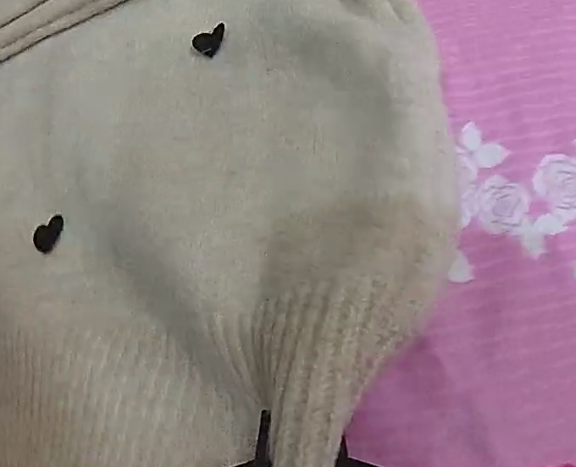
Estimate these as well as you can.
Query: Depth to the spot at (488, 123), please. Give it in cm. Round it.
Result: Around 20 centimeters.
Query: Looking at this photo, what's the depth of the spot at (268, 193)? Give it in cm. Round it.
Result: Around 19 centimeters.
Query: Give me the depth of the spot at (141, 266). Give it in cm. Round it.
Result: Around 21 centimeters.
Query: So how far is the spot at (488, 123) from the spot at (253, 46)? Give it in cm. Round it.
Result: Around 11 centimeters.
Query: Camera distance of the spot at (253, 46)? Give it in cm. Round it.
Result: Around 23 centimeters.
Query: Distance from the spot at (268, 193) to the spot at (141, 266)? Give it in cm. Round it.
Result: Around 6 centimeters.
